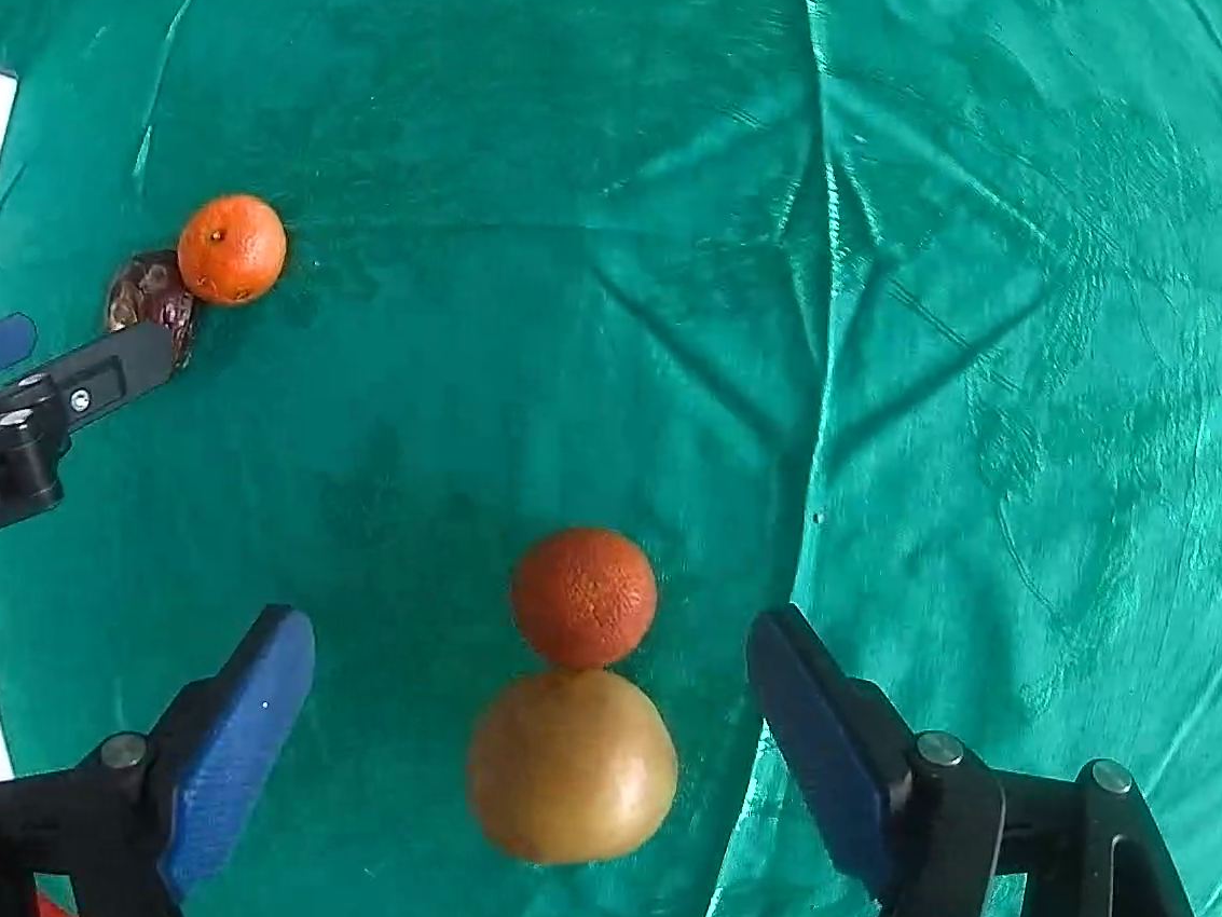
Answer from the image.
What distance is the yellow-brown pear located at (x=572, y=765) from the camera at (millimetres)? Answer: 119 millimetres
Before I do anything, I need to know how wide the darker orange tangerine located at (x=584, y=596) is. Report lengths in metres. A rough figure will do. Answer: 0.03 metres
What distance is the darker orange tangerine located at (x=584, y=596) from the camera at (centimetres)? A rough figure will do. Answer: 13 centimetres
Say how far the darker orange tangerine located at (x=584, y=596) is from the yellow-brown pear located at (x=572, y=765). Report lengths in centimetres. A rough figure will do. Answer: 3 centimetres
